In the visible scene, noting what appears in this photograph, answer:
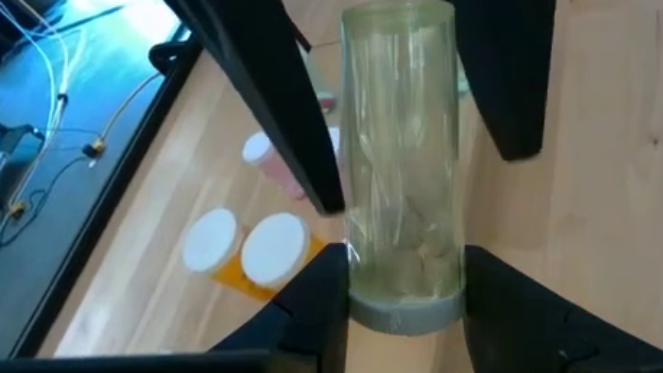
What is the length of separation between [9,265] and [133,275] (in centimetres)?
239.2

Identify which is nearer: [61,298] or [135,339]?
[135,339]

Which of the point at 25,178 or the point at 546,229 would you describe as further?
the point at 25,178

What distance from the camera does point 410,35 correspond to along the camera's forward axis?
9.0 centimetres

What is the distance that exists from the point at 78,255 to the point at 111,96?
267.8 cm

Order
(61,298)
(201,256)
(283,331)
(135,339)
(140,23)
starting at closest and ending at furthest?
(283,331) < (201,256) < (135,339) < (61,298) < (140,23)

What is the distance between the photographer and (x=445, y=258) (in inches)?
3.75

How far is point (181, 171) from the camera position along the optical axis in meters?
0.584

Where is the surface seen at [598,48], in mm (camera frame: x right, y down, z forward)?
(219, -113, 367)

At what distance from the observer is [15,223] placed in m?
2.654

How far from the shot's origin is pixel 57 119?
317.6 centimetres

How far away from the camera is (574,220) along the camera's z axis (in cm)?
30.4

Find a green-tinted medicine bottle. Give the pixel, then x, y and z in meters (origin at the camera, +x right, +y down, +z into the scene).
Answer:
(400, 146), at (0.014, -0.008, 0.092)

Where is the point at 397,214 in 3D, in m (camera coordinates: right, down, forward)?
(0.013, 0.006, 0.093)

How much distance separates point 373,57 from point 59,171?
10.029 ft

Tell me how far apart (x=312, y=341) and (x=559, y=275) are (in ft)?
0.890

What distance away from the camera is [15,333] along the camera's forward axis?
2100 mm

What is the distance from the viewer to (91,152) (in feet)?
8.747
